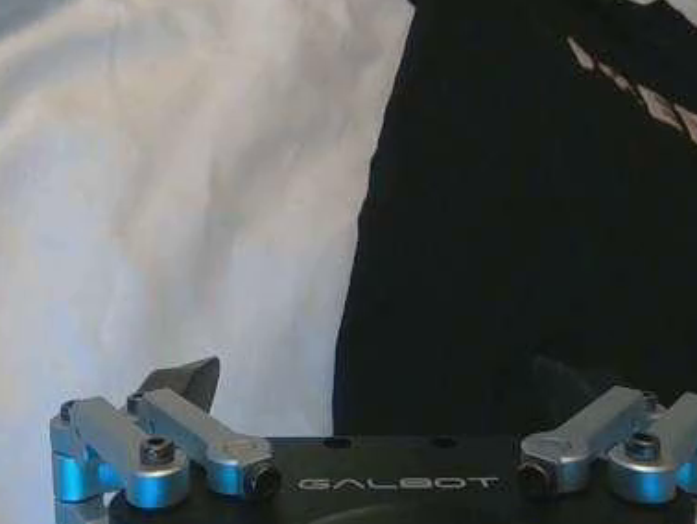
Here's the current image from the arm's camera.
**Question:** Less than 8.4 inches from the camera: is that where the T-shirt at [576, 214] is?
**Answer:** nope

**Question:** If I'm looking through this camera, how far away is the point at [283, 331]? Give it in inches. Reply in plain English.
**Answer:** The point at [283, 331] sits 11 inches from the camera.

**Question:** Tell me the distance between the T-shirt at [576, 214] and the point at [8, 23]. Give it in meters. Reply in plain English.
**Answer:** The segment joining the T-shirt at [576, 214] and the point at [8, 23] has a length of 0.30 meters.

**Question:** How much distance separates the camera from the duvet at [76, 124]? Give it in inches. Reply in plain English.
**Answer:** From where the picture was taken, the duvet at [76, 124] is about 12 inches away.

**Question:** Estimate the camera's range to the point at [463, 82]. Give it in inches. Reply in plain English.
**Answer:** The range from the camera to the point at [463, 82] is 17 inches.

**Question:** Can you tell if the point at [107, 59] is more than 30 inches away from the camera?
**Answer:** nope

